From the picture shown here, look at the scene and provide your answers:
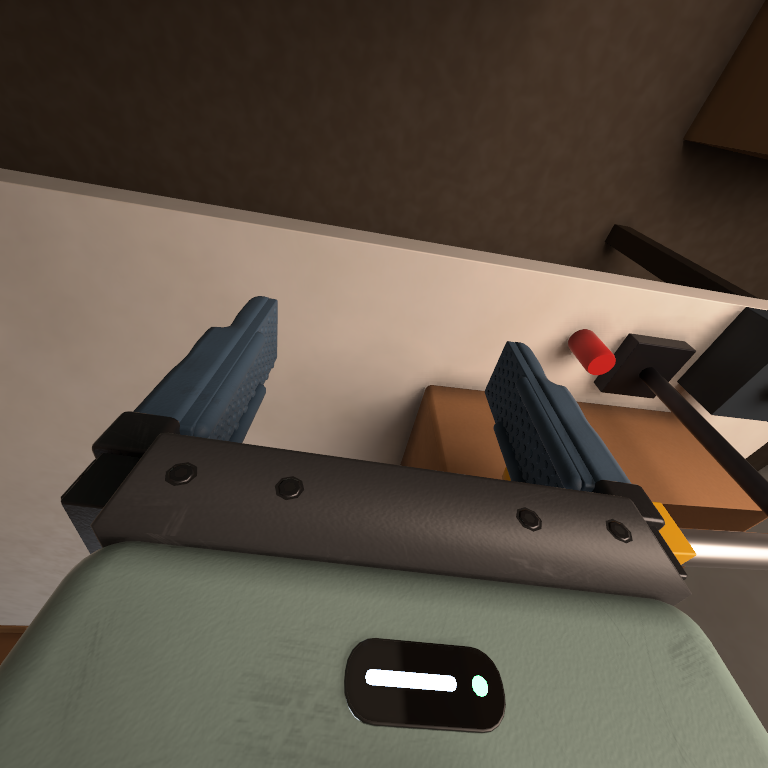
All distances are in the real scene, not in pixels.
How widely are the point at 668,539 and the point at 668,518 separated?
0.03 m

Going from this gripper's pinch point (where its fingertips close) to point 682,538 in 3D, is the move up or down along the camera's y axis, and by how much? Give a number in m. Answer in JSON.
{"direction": "down", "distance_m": 0.149}

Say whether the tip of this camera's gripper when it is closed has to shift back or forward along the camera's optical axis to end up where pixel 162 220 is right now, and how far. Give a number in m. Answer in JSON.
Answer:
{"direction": "forward", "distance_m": 0.303}

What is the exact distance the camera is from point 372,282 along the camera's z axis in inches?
20.49

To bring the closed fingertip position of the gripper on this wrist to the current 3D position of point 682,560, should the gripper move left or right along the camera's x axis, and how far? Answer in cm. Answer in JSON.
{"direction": "right", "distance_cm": 25.3}

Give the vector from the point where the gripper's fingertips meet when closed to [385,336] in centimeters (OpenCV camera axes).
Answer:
(0.0, -6.3, 43.0)

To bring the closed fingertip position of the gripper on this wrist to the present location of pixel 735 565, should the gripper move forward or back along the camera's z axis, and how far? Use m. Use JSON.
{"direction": "forward", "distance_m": 0.194}

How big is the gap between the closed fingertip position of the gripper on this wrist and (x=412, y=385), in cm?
50.4

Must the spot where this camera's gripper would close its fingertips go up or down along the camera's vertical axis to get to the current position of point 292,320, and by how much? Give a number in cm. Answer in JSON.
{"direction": "up", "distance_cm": 8.5}

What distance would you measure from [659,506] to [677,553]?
4.6 cm

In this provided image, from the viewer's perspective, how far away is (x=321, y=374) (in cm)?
63.0

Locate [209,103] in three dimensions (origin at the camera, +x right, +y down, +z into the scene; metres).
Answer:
(-0.471, -0.758, 0.954)

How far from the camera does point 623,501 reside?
0.07 metres

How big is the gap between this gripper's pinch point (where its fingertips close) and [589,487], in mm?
91

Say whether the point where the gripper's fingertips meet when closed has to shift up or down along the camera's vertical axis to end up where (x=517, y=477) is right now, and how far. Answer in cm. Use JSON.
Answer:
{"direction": "down", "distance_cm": 4.6}

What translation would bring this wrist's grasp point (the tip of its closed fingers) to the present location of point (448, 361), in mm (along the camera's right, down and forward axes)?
(111, -24, 468)

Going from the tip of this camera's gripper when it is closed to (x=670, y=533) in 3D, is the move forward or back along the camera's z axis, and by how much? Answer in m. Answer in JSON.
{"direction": "forward", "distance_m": 0.156}

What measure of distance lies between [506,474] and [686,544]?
15.6cm

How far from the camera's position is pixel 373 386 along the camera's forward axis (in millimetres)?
652

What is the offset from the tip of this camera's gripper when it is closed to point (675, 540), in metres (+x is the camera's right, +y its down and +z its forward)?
(0.248, 0.150, 0.151)
